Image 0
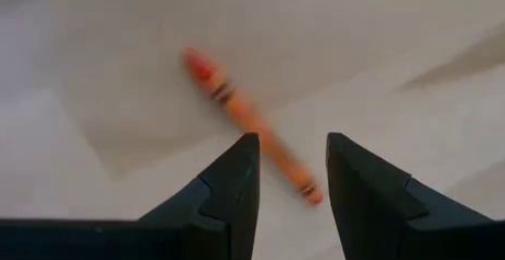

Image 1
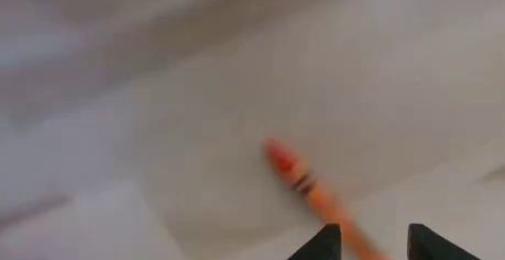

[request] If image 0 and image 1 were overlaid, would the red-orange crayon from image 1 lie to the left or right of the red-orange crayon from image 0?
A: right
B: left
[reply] A
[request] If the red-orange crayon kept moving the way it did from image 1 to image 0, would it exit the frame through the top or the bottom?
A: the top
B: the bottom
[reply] A
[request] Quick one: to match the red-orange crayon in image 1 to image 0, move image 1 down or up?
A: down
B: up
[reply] B
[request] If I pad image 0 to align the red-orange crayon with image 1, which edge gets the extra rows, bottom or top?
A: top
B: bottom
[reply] A
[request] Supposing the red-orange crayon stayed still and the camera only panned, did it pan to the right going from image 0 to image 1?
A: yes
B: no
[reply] B
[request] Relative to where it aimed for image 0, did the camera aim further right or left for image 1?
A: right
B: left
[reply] B
